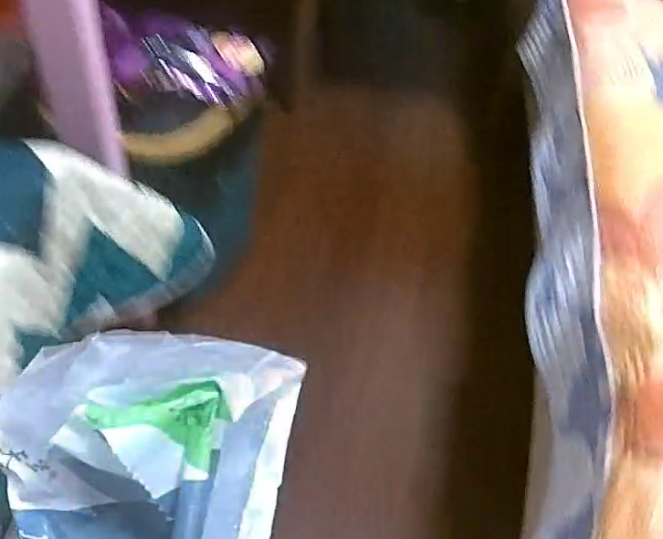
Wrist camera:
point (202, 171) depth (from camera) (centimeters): 73.9
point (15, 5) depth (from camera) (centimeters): 98.3
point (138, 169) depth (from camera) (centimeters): 69.5
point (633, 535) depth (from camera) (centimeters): 37.2
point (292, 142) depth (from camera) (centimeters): 116.9
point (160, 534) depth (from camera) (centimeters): 11.5
